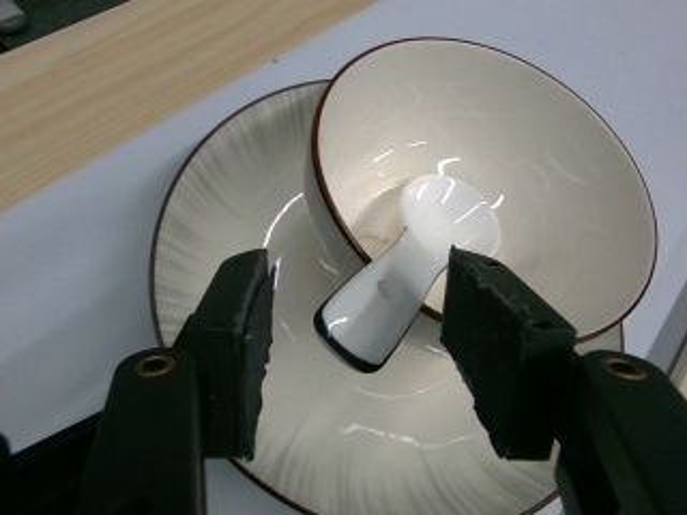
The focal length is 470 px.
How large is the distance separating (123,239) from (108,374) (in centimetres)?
5.4

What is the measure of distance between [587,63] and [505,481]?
0.282 meters

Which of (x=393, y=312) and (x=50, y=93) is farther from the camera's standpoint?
(x=50, y=93)

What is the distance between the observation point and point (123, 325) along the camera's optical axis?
0.171 m

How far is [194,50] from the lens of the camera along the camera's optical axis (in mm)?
261

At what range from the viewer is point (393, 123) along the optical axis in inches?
7.05

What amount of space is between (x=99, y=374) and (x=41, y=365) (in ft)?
0.065

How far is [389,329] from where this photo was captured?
0.099 m

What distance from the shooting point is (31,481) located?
0.058 metres

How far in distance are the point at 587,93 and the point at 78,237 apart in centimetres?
30.6

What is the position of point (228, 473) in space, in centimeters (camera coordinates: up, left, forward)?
(-7.6, 4.0, 16.1)

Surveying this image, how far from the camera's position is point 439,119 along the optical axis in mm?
185

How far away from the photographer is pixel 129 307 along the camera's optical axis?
0.174 meters

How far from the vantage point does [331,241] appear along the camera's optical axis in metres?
0.133

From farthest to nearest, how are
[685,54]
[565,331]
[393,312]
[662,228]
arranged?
[685,54] → [662,228] → [393,312] → [565,331]

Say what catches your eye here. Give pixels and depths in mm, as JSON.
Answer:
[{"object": "bowl", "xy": [507, 159], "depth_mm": 188}, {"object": "spoon", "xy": [400, 280], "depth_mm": 101}]

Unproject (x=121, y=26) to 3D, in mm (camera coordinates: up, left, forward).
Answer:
(131, 126, 256)

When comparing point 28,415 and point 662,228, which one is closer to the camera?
point 28,415
